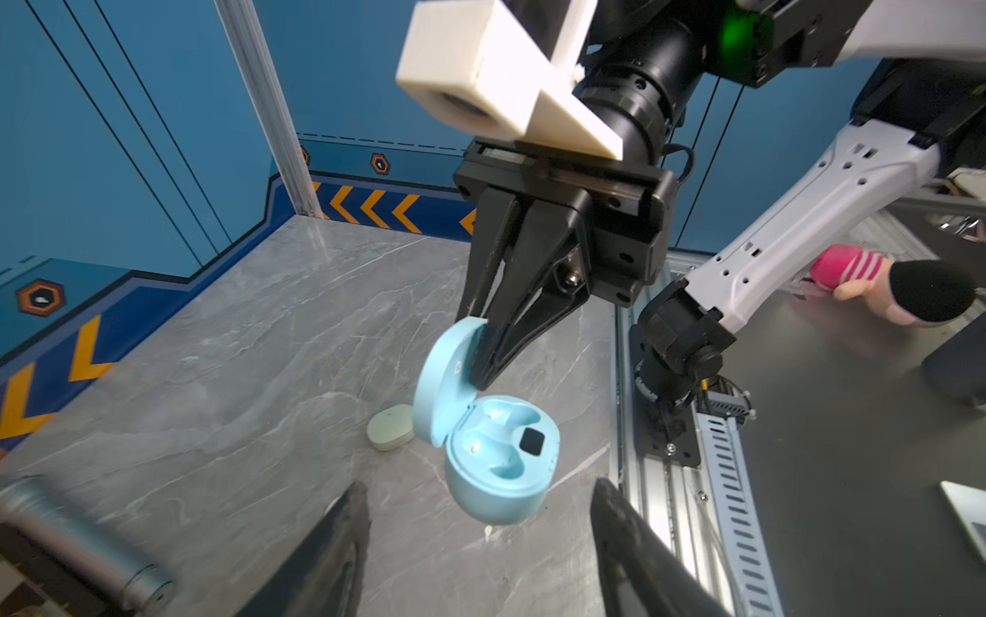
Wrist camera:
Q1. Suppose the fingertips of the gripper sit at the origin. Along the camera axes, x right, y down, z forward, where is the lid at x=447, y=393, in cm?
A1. (-1.2, -1.9, 3.4)

